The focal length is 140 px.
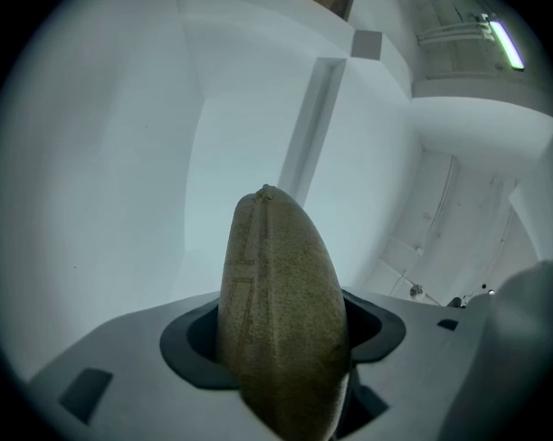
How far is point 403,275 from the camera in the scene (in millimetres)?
1385

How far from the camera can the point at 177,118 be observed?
1.340ft

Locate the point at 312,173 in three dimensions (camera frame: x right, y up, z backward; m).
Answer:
(0.231, 0.306, -0.833)

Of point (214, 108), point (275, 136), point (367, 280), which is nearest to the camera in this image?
point (214, 108)

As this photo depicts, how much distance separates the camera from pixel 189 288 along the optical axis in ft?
3.481

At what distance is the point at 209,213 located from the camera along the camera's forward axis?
87.8 centimetres

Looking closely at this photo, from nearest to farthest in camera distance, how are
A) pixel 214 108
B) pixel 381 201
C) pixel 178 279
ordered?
pixel 214 108 < pixel 178 279 < pixel 381 201

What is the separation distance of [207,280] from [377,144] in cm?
188.8

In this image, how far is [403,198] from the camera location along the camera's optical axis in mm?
1358

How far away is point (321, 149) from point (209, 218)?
867 mm

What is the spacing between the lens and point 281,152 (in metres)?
0.866

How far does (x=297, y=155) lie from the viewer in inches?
35.73

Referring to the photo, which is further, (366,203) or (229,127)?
(366,203)

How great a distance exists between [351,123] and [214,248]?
4.468 ft

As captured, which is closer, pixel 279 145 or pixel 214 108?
pixel 214 108

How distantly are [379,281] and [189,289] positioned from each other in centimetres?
243.6

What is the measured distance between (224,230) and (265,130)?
73.7 centimetres

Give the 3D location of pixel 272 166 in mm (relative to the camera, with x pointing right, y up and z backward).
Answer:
(-26, 364, -887)

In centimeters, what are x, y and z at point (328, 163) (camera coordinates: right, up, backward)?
(34.1, 38.4, -83.5)

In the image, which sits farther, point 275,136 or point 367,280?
point 367,280

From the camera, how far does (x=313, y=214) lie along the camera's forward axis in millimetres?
965

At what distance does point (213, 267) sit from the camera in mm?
1055

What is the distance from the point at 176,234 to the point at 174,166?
0.420 metres
